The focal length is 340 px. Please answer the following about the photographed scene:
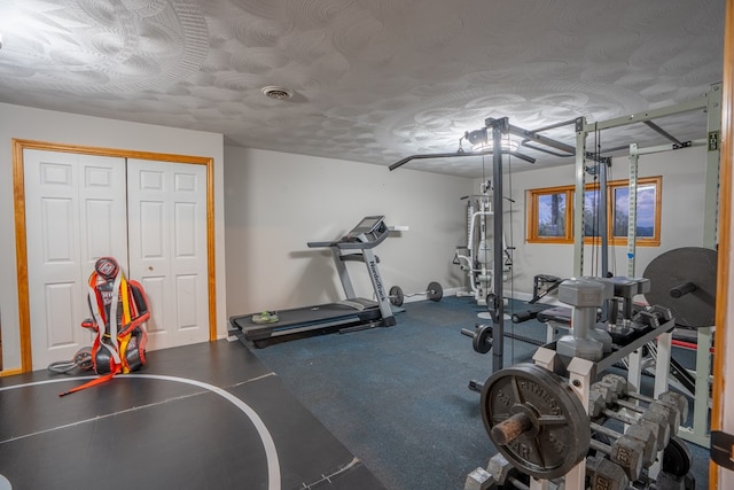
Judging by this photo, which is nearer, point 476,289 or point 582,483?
point 582,483

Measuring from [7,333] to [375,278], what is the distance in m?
3.66

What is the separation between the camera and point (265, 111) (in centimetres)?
309

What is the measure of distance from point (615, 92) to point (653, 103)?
521 mm

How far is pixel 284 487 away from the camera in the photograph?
1.69m

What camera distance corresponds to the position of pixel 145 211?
3508mm

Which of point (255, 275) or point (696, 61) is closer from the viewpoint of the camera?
point (696, 61)

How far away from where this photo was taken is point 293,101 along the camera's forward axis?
285cm

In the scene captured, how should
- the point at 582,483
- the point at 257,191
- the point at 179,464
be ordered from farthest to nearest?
the point at 257,191, the point at 179,464, the point at 582,483

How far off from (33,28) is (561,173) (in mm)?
6145

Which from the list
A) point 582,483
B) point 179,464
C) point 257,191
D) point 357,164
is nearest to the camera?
point 582,483

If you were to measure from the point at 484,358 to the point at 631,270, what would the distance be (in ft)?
4.84

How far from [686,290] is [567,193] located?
13.0ft

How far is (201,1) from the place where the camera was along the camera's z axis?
1604 mm

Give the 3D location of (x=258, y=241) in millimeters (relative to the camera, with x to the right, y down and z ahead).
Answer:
(-1460, -46, 4582)

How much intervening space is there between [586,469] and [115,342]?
357 centimetres

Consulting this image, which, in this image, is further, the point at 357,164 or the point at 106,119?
the point at 357,164

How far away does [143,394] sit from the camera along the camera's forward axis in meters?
2.63

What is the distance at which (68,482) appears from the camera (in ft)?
5.61

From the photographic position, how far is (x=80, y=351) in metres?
3.11

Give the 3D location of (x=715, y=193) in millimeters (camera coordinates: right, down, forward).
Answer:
(1975, -293, 1930)

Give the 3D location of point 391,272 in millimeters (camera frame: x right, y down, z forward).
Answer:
(424, 473, 5844)

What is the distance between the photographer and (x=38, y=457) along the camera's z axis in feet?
6.22
